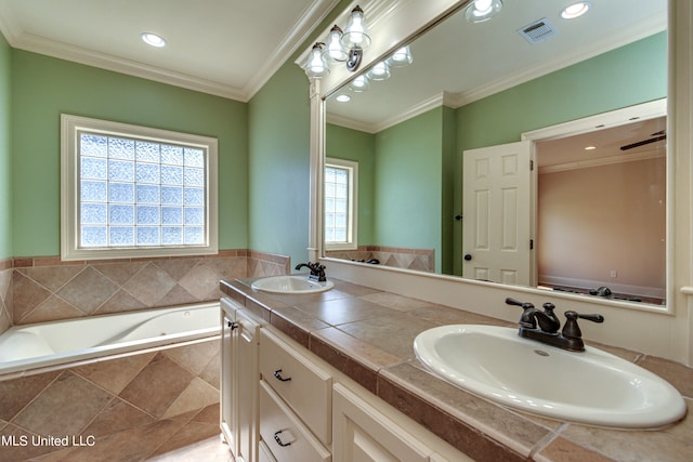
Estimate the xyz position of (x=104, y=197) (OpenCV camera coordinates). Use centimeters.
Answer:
(-211, -29, 259)

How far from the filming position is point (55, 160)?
2.38 m

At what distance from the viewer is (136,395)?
1.81m

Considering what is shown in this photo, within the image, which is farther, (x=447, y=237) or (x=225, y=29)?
(x=225, y=29)

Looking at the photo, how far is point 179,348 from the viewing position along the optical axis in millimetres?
1939

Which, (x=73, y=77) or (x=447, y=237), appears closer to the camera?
(x=447, y=237)

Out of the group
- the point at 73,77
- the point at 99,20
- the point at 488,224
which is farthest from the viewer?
the point at 73,77

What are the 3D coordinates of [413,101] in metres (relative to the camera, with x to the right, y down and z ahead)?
(0.32, -0.63, 1.43)

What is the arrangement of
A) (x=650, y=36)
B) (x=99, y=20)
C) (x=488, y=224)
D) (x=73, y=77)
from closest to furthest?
(x=650, y=36) < (x=488, y=224) < (x=99, y=20) < (x=73, y=77)

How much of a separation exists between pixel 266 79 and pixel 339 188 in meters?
1.55

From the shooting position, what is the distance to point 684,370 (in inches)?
25.2

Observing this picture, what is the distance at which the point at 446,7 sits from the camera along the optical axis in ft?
3.91

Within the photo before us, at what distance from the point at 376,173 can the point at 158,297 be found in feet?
7.84

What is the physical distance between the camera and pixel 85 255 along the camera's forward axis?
8.14 feet

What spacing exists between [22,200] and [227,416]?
2.29 meters

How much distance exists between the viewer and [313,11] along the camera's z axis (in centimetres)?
189

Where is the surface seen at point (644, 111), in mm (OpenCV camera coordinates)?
(772, -308, 769)

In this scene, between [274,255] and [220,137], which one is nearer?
[274,255]

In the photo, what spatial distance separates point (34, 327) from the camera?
7.31ft

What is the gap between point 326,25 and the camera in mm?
1896

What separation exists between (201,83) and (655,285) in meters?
3.42

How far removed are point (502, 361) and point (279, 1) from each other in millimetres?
2251

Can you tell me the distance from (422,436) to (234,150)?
10.4 feet
